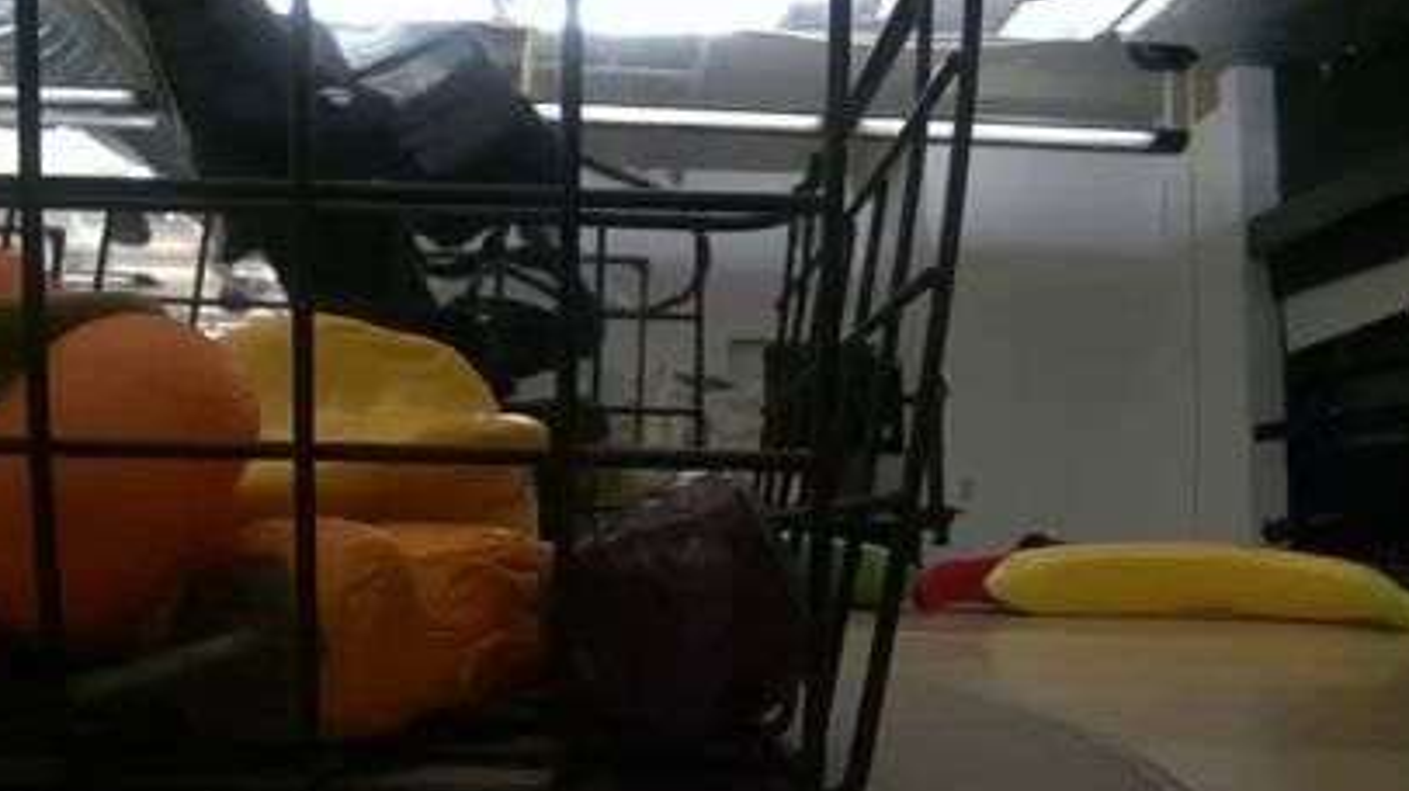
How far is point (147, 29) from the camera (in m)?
0.444
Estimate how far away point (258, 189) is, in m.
0.494
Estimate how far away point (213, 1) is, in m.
0.452
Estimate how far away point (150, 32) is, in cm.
44.3
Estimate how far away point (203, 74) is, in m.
0.451
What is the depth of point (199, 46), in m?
0.447
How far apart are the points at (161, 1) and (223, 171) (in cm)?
6.9
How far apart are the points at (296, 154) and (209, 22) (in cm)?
5.9
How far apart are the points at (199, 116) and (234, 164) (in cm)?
2.4
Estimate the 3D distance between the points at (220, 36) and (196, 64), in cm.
1.5
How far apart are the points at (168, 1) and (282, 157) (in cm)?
7.4
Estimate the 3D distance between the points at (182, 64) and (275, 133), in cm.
4.3
